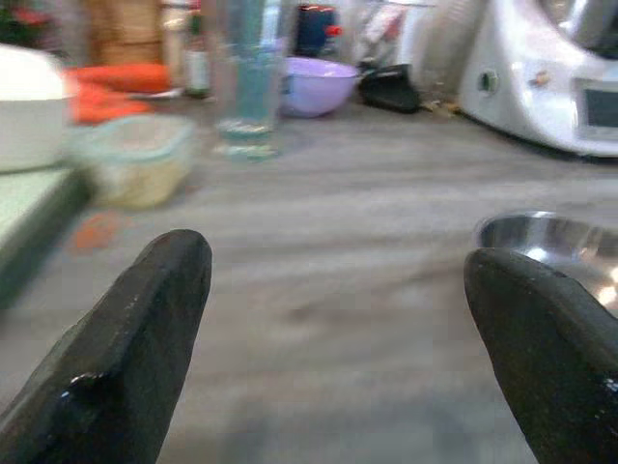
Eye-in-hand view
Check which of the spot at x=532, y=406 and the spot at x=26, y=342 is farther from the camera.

The spot at x=26, y=342 is further away.

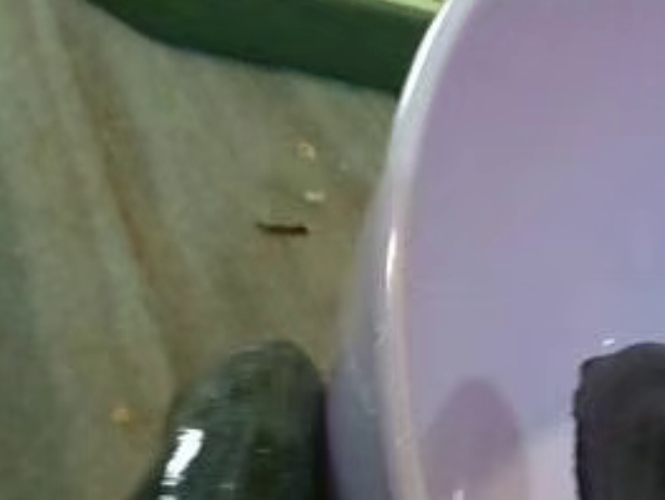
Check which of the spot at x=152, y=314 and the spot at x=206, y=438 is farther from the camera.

The spot at x=152, y=314 is further away.

